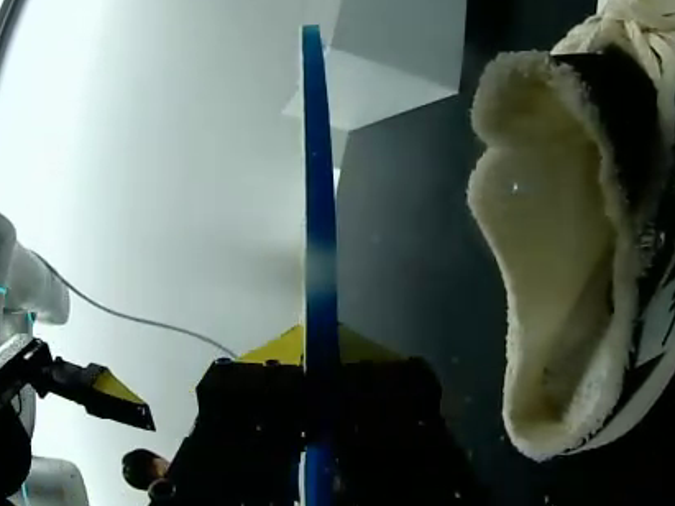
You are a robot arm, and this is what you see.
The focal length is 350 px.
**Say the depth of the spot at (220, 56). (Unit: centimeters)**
Looks like 127.8 centimeters.

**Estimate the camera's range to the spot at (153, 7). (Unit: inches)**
I'd say 44.5 inches.

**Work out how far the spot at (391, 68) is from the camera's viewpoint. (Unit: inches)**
Estimated at 11.5 inches.

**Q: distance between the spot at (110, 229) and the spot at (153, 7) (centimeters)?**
My estimate is 106.7 centimeters.

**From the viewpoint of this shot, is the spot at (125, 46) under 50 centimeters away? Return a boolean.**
False

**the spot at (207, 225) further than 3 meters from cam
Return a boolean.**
False

